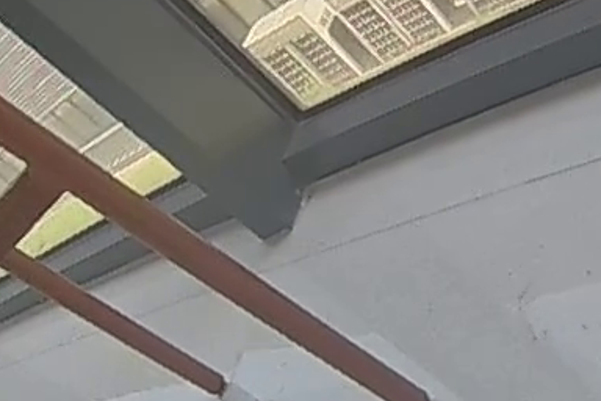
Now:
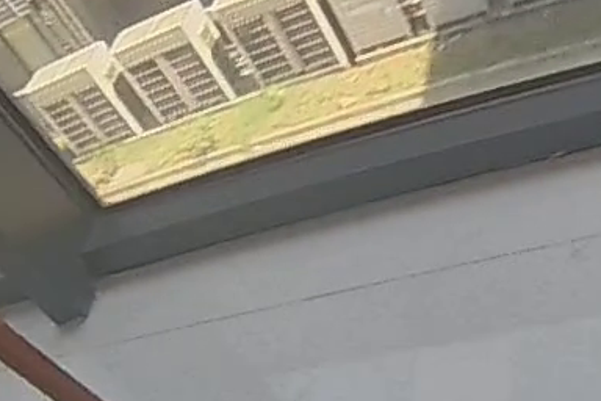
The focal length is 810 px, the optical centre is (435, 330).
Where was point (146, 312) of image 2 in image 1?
[354, 215]
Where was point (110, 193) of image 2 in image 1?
[310, 97]
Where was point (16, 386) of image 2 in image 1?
[221, 307]
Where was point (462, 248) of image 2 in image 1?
out of view
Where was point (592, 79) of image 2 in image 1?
out of view
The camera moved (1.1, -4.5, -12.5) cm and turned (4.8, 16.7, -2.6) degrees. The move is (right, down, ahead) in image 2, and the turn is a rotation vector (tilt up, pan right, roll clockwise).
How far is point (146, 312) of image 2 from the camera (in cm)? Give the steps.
Same point in image 1: (354, 215)
Lens distortion: too large to triangulate
Estimated depth ≈ 106.4 cm
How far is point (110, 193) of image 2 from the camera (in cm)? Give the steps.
Same point in image 1: (310, 97)
Lens distortion: too large to triangulate
Estimated depth ≈ 113.4 cm
